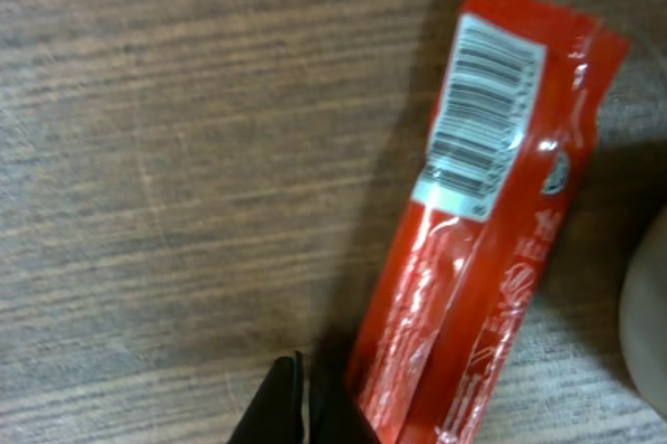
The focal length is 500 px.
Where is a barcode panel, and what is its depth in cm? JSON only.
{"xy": [483, 114], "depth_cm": 9.0}
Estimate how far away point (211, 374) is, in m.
0.101
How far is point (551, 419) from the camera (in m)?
0.111
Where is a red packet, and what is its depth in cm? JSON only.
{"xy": [481, 228], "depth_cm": 9.3}
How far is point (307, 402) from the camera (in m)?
0.100
